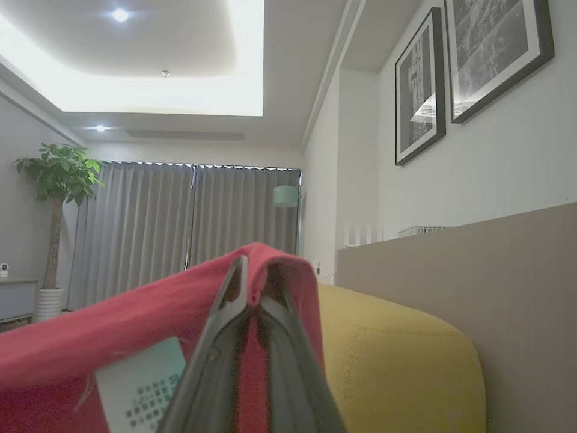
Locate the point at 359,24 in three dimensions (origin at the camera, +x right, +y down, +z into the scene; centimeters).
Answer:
(40.7, -112.1, 186.9)

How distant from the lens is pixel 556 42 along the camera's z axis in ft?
2.926

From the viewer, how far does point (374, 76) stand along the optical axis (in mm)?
2266

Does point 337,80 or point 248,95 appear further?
point 248,95

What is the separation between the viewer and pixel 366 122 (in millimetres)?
2184

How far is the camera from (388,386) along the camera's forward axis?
22.10 inches

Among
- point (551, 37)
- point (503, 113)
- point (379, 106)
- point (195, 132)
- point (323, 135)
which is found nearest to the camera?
point (551, 37)

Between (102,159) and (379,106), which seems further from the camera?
(102,159)

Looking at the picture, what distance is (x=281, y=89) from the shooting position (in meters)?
2.864

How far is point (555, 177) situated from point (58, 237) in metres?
3.994

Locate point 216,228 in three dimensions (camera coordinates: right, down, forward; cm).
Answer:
(-96.5, 15.7, 389.3)

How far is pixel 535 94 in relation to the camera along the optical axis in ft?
3.133

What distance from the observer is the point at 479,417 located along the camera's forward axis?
567 millimetres

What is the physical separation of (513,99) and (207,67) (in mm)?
2460

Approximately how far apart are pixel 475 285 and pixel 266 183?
3.492 meters

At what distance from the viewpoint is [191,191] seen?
3.956 meters

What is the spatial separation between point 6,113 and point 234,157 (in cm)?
248.2

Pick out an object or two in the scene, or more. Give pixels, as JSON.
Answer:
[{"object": "label", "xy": [140, 385]}]
